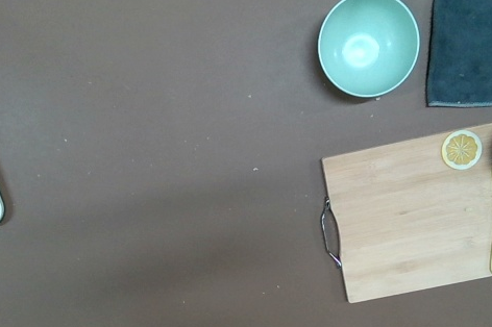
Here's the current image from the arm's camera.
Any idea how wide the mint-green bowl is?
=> 13.5 centimeters
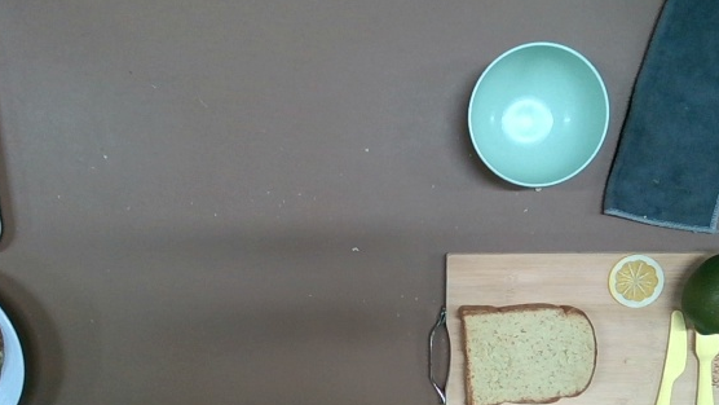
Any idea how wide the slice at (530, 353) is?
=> 13.9 centimeters
